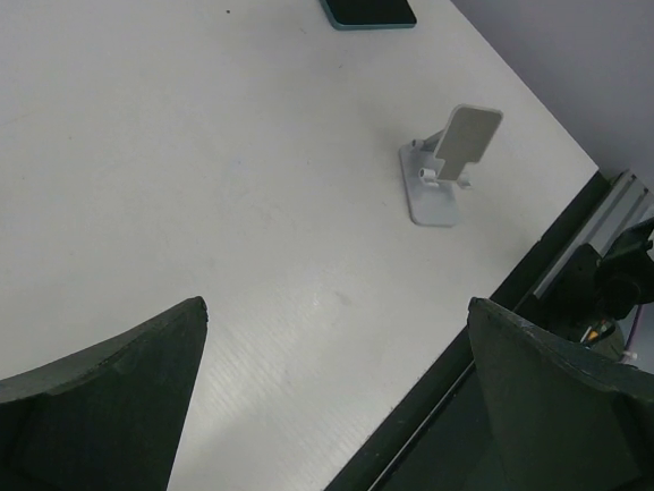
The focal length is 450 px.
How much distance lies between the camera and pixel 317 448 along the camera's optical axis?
1.309ft

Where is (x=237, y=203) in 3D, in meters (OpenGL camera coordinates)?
(-0.091, 0.043, -0.461)

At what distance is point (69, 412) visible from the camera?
0.08 metres

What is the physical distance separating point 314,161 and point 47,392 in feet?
1.49

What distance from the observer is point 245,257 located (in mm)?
442

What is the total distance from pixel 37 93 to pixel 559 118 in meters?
0.74

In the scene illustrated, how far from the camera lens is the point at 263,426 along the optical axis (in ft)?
1.28

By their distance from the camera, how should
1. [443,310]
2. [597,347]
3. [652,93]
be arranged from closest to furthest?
[443,310], [597,347], [652,93]

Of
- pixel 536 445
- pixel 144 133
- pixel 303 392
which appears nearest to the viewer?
pixel 536 445

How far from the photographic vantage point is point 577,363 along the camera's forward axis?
0.283ft

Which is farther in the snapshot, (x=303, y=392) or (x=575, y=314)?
(x=575, y=314)

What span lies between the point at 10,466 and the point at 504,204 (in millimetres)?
606

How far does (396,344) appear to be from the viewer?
46.3 cm

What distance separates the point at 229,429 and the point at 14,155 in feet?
1.01

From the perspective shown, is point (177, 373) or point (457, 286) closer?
point (177, 373)

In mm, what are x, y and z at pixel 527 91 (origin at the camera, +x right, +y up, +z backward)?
(319, 245, -698)

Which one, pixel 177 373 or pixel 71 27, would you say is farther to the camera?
pixel 71 27

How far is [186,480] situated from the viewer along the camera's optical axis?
356mm

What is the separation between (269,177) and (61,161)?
0.19 metres

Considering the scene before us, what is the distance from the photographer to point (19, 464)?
0.06m

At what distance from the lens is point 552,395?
0.09 metres

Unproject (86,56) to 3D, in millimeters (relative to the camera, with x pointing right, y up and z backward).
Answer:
(-245, 193, -463)

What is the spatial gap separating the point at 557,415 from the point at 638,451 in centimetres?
2.4
